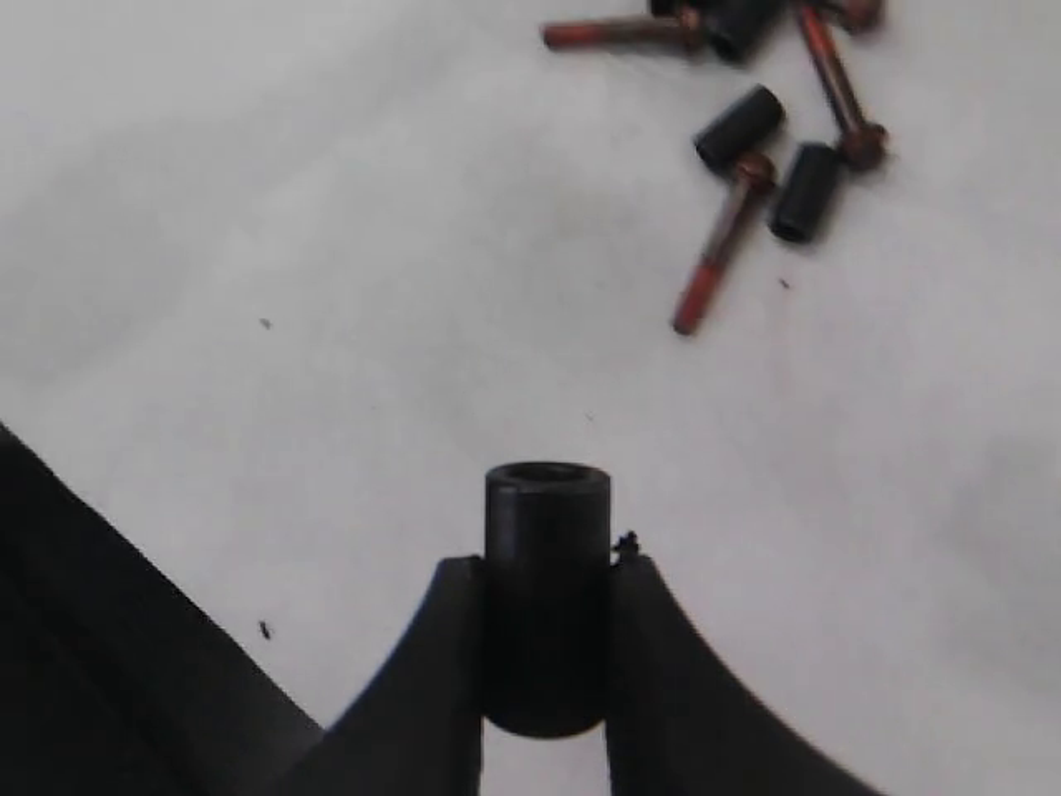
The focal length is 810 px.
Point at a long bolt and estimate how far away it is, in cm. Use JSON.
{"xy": [683, 29], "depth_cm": 34.3}
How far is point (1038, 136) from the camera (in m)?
0.305
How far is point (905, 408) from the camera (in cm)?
29.8
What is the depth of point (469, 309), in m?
0.361
